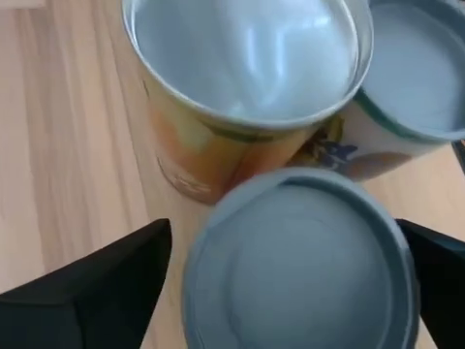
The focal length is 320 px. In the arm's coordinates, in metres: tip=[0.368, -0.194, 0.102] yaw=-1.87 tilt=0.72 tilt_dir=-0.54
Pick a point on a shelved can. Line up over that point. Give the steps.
Shelved can: pixel (301, 262)
Where the gripper would land: (286, 230)
Gap right in the picture: about -0.002 m
Gap up in the picture: about -0.012 m
Picture right, in the arm's axes = (cos(yaw), sin(yaw)) = (cos(-1.87), sin(-1.87)) = (-0.295, -0.956)
Picture up, in the arm's axes = (-sin(yaw), cos(yaw)) = (0.956, -0.295)
Move = gap right * picture right + gap up * picture up = -0.002 * (-0.295, -0.956) + (-0.012) * (0.956, -0.295) = (-0.011, 0.005) m
Target = tip + move = (0.368, -0.194) + (-0.011, 0.005) = (0.357, -0.189) m
Distance to move = sqrt((-0.011)^2 + 0.005^2) = 0.012 m
Lined up before moving (within 0.02 m)? 0.012 < 0.02, so yes
